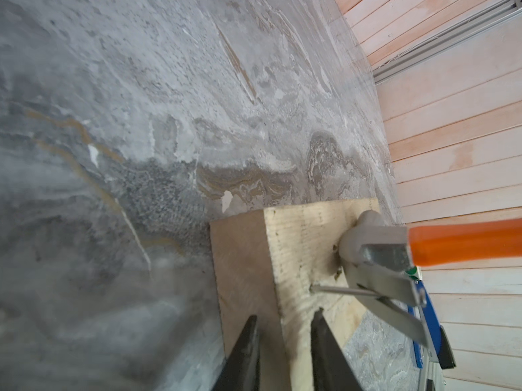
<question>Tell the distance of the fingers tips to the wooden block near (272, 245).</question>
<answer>3.1cm</answer>
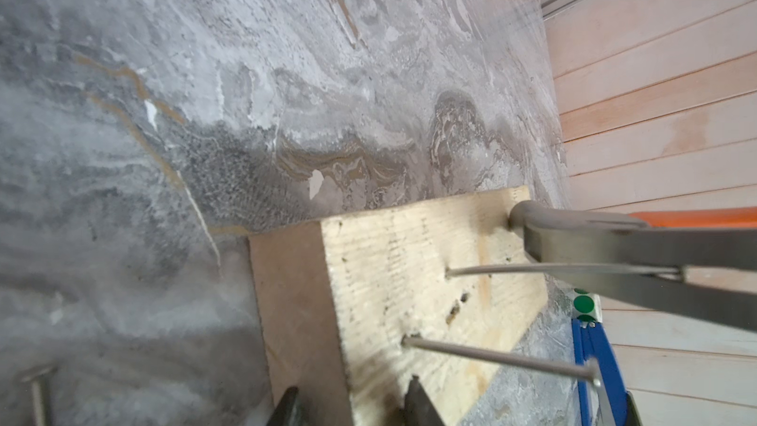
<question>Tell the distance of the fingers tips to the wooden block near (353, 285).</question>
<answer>3.4cm</answer>
